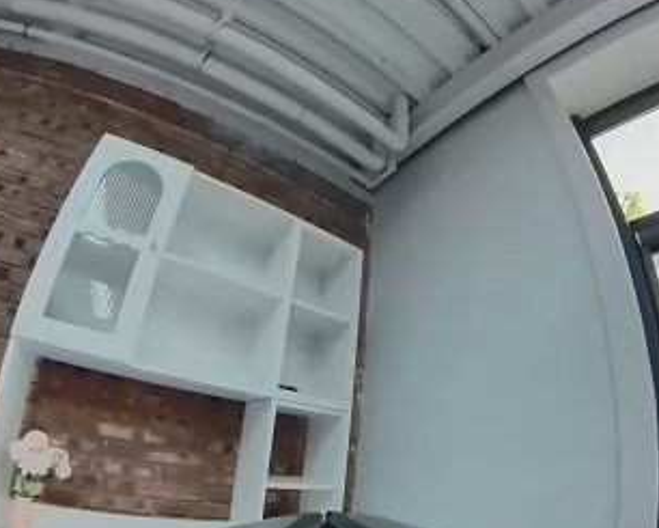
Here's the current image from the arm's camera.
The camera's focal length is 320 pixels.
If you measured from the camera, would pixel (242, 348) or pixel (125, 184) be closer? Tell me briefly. pixel (125, 184)
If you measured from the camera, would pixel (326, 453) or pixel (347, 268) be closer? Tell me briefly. pixel (326, 453)
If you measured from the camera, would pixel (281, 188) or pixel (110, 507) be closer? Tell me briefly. pixel (110, 507)
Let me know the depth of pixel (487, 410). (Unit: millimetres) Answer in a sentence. It's roughly 971 millimeters from the lens.
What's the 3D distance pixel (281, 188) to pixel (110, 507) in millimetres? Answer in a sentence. I get 1587 millimeters.
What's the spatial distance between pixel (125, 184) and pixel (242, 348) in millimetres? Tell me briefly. Roughly 684 millimeters.
